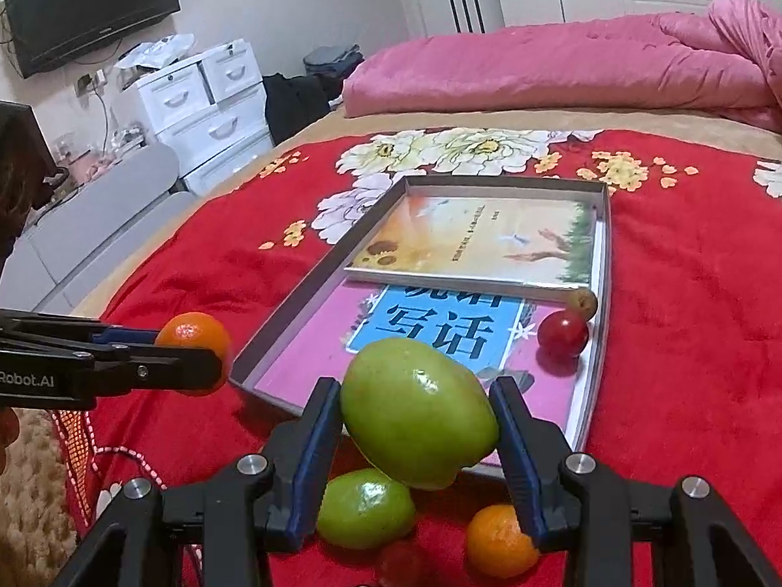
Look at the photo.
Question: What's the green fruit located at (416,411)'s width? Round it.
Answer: about 4 cm

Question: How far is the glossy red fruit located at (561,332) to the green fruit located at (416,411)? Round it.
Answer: about 16 cm

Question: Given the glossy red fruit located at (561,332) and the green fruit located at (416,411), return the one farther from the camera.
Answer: the glossy red fruit

